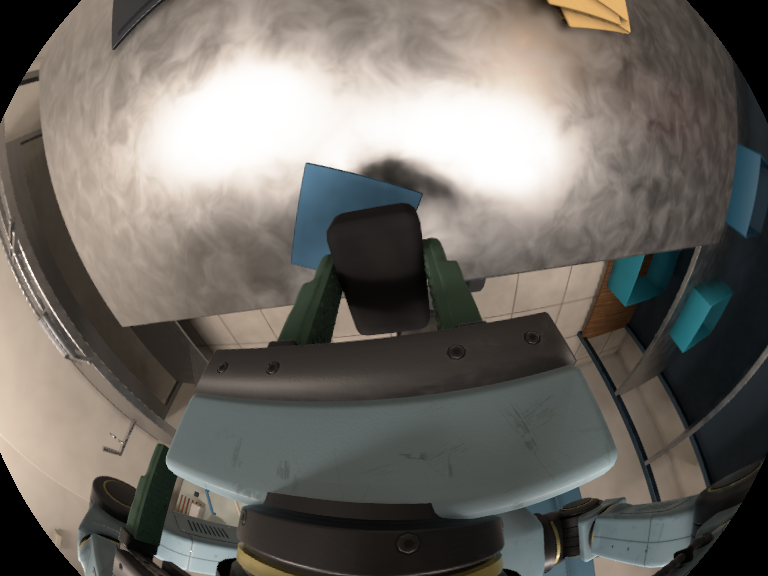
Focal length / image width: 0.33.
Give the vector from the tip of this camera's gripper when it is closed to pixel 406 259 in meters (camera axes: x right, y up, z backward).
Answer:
(0.013, -0.002, 0.024)

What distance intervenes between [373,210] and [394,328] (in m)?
0.073

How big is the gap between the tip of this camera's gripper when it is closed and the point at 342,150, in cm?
15.2

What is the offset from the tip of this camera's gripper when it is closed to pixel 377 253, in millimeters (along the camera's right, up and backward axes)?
(-2, 0, 25)

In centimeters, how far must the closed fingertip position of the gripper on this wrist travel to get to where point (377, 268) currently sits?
2.2

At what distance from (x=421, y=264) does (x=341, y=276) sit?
0.144ft

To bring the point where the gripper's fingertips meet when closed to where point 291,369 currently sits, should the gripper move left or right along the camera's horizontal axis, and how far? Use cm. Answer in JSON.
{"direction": "left", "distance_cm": 2.4}

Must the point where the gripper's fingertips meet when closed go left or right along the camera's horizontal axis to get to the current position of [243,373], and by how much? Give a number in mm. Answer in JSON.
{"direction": "left", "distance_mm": 41}

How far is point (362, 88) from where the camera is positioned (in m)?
0.191

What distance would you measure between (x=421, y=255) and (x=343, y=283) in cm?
4.5

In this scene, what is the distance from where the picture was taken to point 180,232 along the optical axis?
0.910 ft

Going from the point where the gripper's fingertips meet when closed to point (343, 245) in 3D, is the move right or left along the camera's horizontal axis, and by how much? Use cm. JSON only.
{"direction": "left", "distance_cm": 1.9}

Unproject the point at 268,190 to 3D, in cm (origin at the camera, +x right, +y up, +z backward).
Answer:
(-13.2, 11.1, -25.2)

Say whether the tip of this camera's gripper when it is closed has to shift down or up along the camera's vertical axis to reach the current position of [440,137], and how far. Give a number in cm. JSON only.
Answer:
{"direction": "up", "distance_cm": 13.5}

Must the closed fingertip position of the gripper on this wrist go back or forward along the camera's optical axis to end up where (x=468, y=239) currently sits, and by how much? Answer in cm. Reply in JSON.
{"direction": "forward", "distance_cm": 13.4}

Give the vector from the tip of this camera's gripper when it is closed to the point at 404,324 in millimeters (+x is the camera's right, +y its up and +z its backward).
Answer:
(14, -40, -3)

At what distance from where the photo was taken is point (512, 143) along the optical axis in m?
0.215

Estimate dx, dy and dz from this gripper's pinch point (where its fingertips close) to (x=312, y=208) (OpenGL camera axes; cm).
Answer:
(-7.8, 7.1, -11.1)

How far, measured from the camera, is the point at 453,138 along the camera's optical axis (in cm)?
21.9

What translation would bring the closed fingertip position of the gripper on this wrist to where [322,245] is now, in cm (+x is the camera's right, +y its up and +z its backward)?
(-7.2, 3.3, -13.8)
